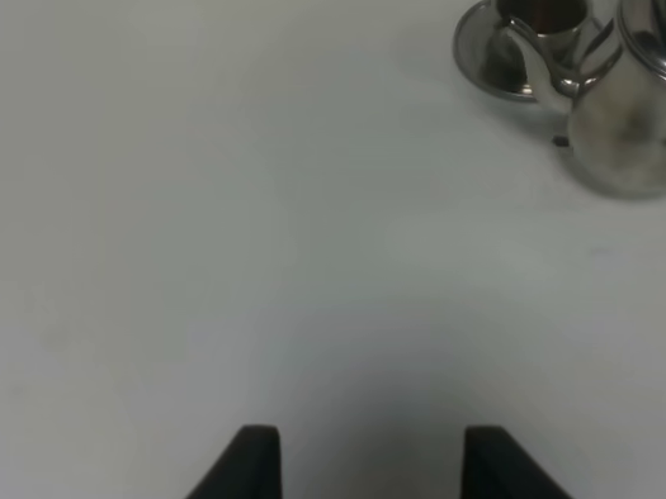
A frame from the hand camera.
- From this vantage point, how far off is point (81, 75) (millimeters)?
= 533
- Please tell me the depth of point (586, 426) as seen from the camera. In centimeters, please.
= 37.5
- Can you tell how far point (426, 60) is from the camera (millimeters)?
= 529
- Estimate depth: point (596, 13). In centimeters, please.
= 54.8
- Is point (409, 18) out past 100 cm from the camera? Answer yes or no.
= no
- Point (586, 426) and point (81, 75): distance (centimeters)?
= 39.2
